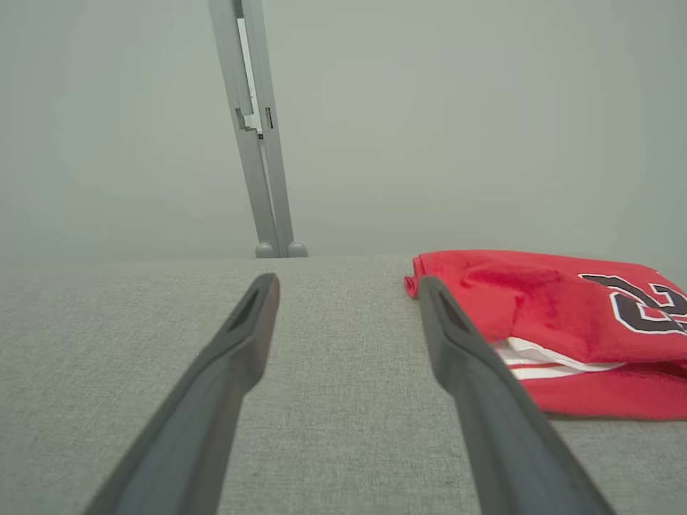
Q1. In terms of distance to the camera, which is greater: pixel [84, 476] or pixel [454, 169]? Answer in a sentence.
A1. That would be pixel [454, 169].

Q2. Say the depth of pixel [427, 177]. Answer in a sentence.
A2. The depth is 64.4 cm.

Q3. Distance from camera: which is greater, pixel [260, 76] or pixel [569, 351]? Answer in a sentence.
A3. I think pixel [260, 76].

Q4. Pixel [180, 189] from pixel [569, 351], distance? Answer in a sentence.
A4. That's roughly 67.7 cm.

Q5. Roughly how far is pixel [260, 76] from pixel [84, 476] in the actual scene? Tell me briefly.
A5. Around 57.1 cm.

